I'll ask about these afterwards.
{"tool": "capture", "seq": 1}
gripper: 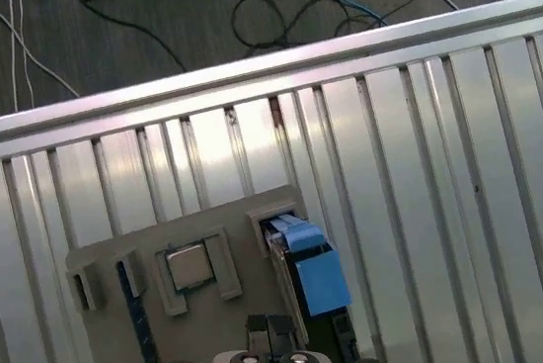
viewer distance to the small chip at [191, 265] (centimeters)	32.2
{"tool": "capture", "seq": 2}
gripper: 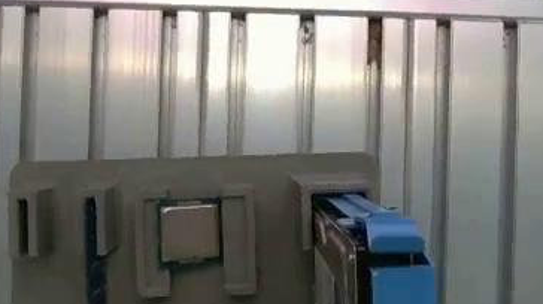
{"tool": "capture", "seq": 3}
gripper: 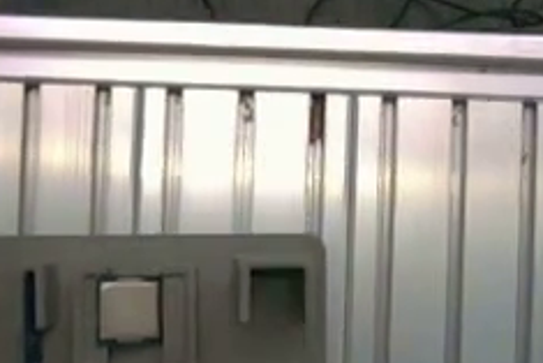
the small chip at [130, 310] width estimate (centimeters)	3.2
